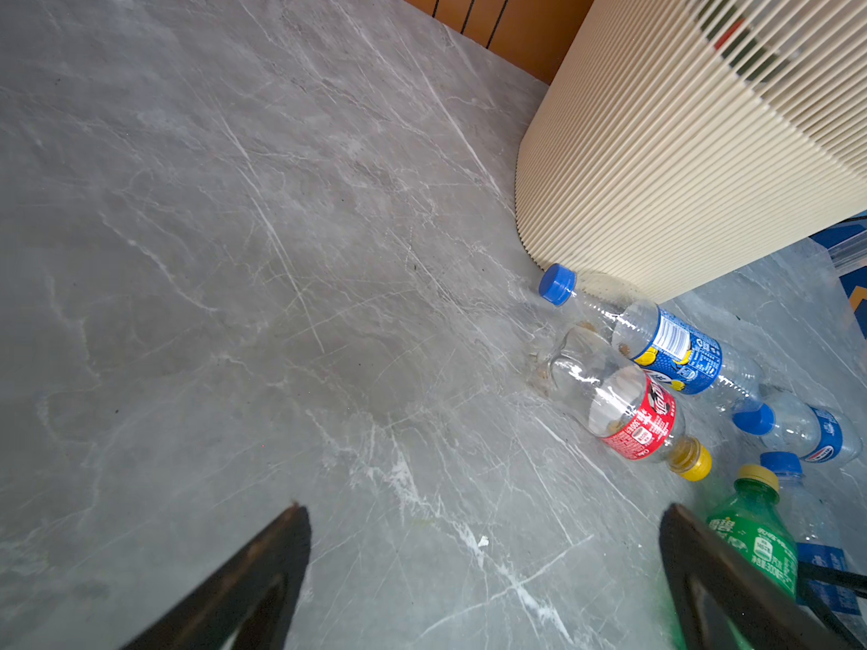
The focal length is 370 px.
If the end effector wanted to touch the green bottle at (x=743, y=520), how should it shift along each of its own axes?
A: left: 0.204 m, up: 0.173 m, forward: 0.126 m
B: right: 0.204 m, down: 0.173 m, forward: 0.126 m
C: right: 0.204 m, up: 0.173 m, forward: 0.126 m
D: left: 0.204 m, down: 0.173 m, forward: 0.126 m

B

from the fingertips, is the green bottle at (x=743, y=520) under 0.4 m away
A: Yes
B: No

A

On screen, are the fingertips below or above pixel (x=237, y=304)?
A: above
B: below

B

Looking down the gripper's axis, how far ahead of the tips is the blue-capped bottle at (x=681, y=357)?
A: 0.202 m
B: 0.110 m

A

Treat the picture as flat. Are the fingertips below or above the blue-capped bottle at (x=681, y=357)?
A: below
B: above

A

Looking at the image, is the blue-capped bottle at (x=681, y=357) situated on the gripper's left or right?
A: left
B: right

B

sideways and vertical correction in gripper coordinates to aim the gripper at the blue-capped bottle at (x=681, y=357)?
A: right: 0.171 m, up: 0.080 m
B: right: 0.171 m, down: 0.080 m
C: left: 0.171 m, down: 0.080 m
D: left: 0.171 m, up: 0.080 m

B

